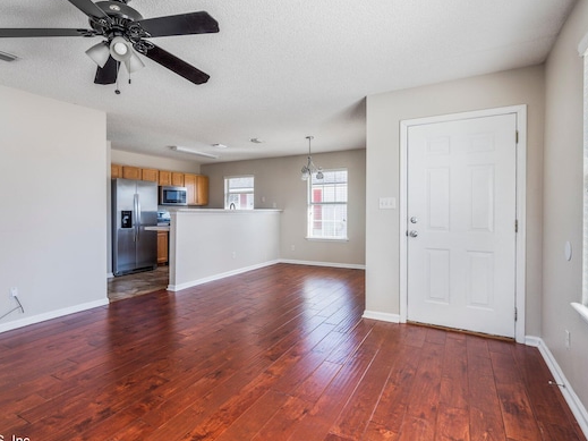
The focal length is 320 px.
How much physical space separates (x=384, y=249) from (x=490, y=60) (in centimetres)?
193

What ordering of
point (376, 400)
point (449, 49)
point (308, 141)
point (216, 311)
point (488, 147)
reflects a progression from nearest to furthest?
point (376, 400) < point (449, 49) < point (488, 147) < point (216, 311) < point (308, 141)

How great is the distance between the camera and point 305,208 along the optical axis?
7.33 m

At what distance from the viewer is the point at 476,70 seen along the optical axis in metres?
3.07

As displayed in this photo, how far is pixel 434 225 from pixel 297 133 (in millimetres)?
2787

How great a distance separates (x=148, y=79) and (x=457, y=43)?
2694 millimetres

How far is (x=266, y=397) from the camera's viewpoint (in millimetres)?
2050

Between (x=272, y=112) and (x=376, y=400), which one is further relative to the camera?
(x=272, y=112)

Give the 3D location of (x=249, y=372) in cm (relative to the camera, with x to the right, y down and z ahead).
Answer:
(-33, 113, 237)

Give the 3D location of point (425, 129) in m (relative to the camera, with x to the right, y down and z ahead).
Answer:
(1.31, -0.91, 3.37)

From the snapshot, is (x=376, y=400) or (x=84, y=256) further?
(x=84, y=256)

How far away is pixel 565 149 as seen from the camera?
2.36m

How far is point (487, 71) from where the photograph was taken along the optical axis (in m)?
3.11

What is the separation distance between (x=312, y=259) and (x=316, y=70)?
487 centimetres

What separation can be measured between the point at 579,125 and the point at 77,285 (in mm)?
4766

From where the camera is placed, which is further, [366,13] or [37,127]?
[37,127]

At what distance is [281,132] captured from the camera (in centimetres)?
520

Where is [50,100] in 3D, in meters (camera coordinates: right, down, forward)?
(-2.70, -1.33, 3.35)

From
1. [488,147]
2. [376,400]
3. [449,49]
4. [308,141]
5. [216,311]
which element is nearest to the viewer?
[376,400]

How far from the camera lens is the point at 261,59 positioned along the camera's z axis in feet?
8.91

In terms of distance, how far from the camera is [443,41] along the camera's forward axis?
8.32 feet

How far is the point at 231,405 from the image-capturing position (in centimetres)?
195

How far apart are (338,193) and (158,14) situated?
5.44m
